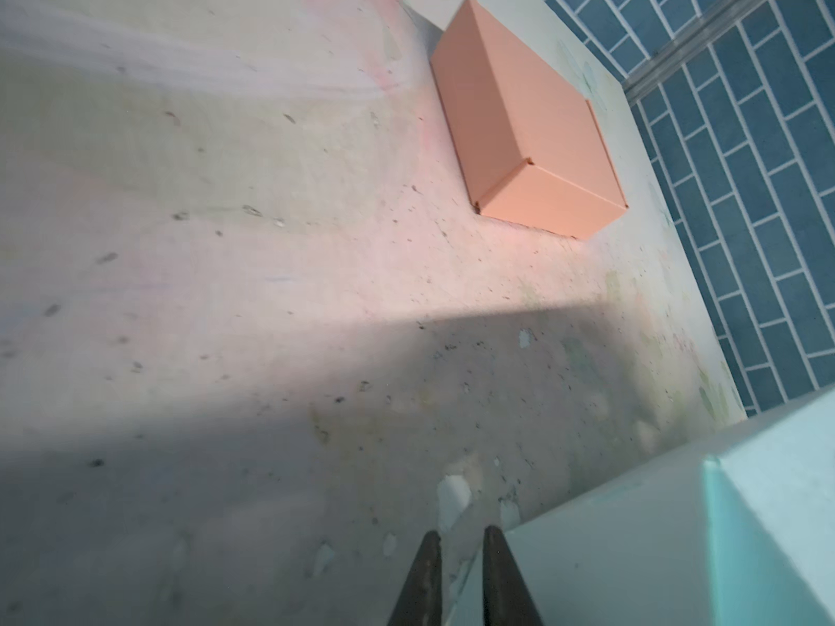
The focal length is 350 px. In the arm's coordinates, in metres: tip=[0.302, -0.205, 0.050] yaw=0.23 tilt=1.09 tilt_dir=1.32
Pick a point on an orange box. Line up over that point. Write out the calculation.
Orange box: pixel (527, 140)
Going straight down, the gripper lands at: (377, 540)
Offset right in the picture ~ 0.046 m
Offset up in the picture ~ 0.184 m
Picture right, in the arm's axes = (cos(yaw), sin(yaw)) = (cos(0.23), sin(0.23)) = (0.974, 0.228)
Picture up, in the arm's axes = (-sin(yaw), cos(yaw)) = (-0.228, 0.974)
Move = offset right * picture right + offset up * picture up = 0.046 * (0.974, 0.228) + 0.184 * (-0.228, 0.974) = (0.003, 0.190) m
Goal = tip + move = (0.302, -0.205) + (0.003, 0.190) = (0.305, -0.015) m
Distance to move = sqrt(0.003**2 + 0.190**2) = 0.190 m
Lined up to begin with (within 0.02 m)? 0.190 >= 0.02, so no
